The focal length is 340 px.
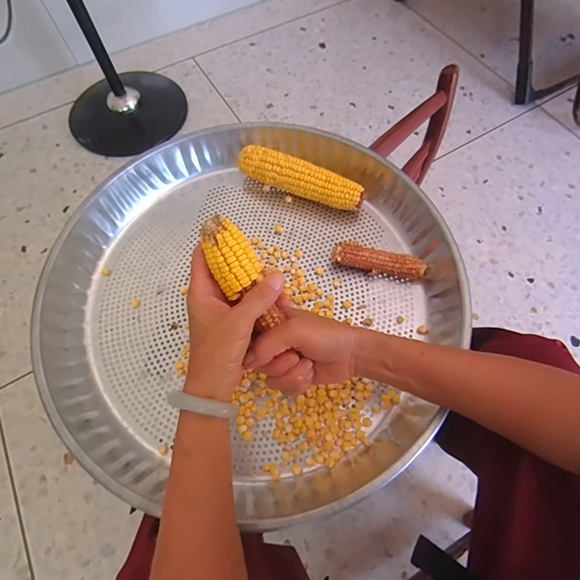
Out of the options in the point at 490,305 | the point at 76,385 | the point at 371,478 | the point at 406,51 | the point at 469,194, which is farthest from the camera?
the point at 406,51

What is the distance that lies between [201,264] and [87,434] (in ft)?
0.725

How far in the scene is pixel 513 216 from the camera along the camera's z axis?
97.4 cm

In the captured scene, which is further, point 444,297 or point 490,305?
point 490,305

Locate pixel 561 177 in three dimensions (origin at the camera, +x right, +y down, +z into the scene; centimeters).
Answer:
(83.7, -34.6, 103.3)

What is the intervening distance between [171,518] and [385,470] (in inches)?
7.66

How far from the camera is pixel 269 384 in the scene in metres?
0.323

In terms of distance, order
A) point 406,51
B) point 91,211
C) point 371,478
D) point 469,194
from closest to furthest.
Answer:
point 371,478 → point 91,211 → point 469,194 → point 406,51

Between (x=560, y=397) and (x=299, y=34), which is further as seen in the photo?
(x=299, y=34)

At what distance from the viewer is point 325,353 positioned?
0.303 meters

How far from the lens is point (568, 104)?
1.121 m

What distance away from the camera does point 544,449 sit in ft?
0.912

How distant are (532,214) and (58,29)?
165.9cm

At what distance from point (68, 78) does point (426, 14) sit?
1453 millimetres

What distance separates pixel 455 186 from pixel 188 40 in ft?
3.866

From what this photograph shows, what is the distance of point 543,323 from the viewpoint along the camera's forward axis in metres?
0.838

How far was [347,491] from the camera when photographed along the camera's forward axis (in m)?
0.318

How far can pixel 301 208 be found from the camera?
0.510 meters

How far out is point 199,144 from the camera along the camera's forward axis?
1.642 feet

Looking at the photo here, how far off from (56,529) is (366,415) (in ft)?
2.322

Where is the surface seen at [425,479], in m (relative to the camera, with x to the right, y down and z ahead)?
(0.282, 0.396, 0.701)

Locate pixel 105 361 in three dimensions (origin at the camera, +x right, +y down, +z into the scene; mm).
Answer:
(-229, 89, 416)

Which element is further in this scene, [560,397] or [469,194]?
[469,194]
